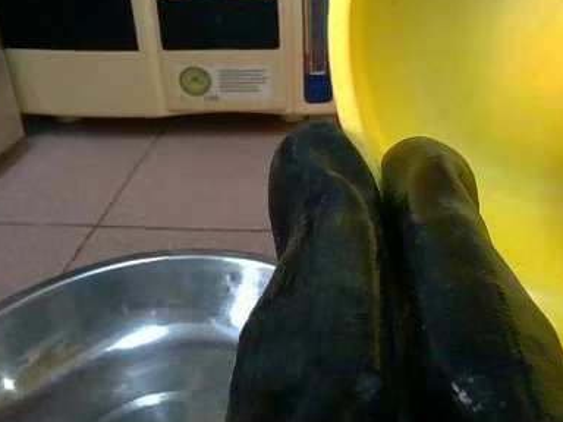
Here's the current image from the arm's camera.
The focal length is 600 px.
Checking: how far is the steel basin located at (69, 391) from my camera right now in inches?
8.7 inches

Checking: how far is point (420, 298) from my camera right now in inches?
2.5 inches

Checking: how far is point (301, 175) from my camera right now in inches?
3.6 inches

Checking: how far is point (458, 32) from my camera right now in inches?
5.1 inches

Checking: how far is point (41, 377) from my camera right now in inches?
8.6 inches

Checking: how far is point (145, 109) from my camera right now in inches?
14.8 inches

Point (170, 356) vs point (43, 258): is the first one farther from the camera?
no

